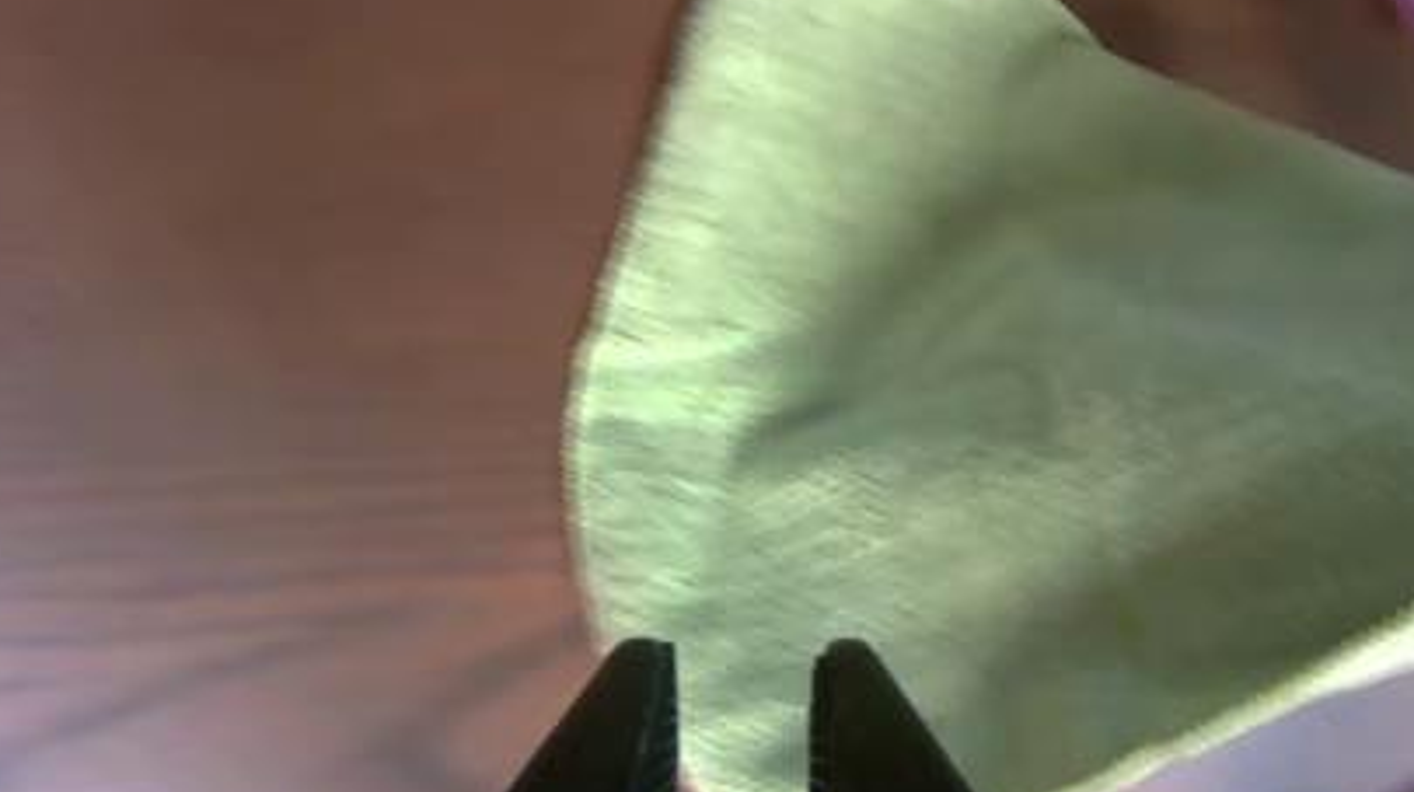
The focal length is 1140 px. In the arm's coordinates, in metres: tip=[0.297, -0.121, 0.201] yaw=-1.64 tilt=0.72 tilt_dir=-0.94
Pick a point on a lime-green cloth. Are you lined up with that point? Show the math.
Lime-green cloth: at (1094, 399)
Spot straight below the gripper: (234, 419)
Error right in the picture ≈ 0.194 m
Error up in the picture ≈ 0.003 m
Picture right, in the arm's axes = (cos(yaw), sin(yaw)) = (cos(-1.64), sin(-1.64)) = (-0.069, -0.998)
Picture up, in the arm's axes = (-sin(yaw), cos(yaw)) = (0.998, -0.069)
Move = error right * picture right + error up * picture up = 0.194 * (-0.069, -0.998) + 0.003 * (0.998, -0.069) = (-0.010, -0.194) m
Target = tip + move = (0.297, -0.121) + (-0.010, -0.194) = (0.287, -0.315) m
Distance to move = sqrt((-0.010)^2 + (-0.194)^2) = 0.194 m
Lined up (within 0.02 m)? 0.194 >= 0.02, so no
